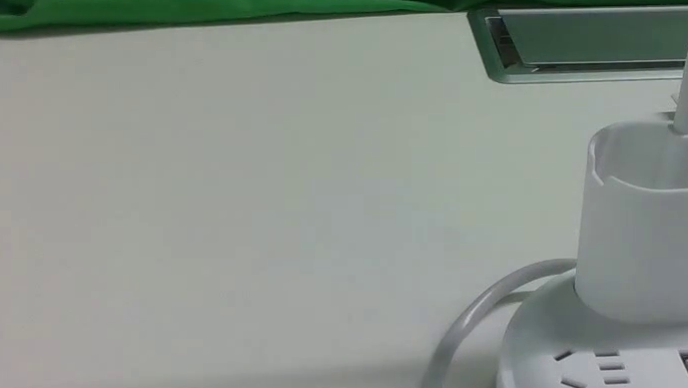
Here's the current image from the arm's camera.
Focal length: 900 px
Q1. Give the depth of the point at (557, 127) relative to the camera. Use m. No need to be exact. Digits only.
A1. 0.47

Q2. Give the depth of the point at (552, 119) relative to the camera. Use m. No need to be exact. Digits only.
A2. 0.48

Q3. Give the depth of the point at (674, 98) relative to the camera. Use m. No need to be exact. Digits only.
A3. 0.49

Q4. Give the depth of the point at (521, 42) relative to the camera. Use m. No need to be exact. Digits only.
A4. 0.55

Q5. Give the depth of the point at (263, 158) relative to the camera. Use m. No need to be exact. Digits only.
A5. 0.46

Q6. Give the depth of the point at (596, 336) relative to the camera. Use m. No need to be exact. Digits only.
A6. 0.29

